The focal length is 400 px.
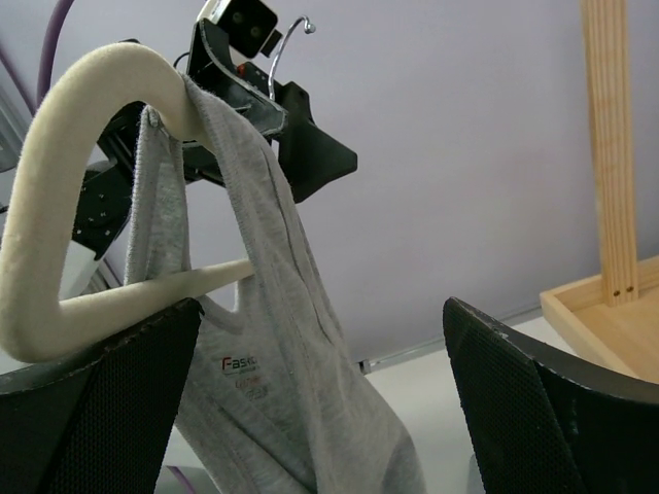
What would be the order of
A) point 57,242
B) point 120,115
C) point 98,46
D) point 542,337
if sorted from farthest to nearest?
point 542,337 > point 98,46 > point 120,115 > point 57,242

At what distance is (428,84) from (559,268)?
43.1 cm

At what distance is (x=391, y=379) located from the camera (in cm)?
69.3

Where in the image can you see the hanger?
(41, 154)

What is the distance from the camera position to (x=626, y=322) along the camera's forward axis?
0.616 m

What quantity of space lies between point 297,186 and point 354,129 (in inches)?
15.53

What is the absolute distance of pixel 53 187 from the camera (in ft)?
0.260

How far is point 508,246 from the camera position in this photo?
743mm

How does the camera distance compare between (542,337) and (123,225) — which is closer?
(123,225)

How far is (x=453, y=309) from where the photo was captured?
0.140 meters

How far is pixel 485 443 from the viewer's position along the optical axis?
0.111m

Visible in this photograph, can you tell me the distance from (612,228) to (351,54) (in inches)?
18.51

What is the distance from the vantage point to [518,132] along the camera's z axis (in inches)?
26.09

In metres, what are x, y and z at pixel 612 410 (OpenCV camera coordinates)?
(0.044, 0.025, 0.062)

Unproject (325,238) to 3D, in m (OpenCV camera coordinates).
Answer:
(-0.006, -0.022, 0.718)

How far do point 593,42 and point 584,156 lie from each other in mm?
246

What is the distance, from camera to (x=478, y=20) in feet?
1.952

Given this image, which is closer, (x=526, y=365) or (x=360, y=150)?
(x=526, y=365)
